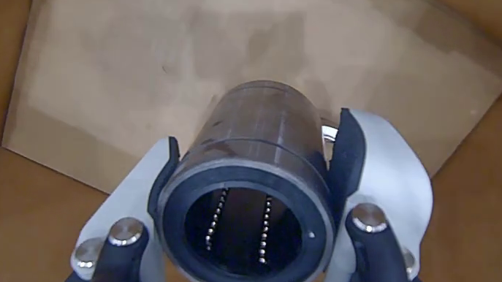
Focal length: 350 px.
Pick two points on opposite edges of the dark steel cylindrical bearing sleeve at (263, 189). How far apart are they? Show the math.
Real size ≈ 4.8 cm
Opposite edges: (156, 200), (326, 184)
Size in the image = √((326 - 156)² + (200 - 184)²) = 171 px
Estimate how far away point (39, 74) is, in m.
0.227
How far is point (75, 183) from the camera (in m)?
0.257
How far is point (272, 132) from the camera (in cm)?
10.8
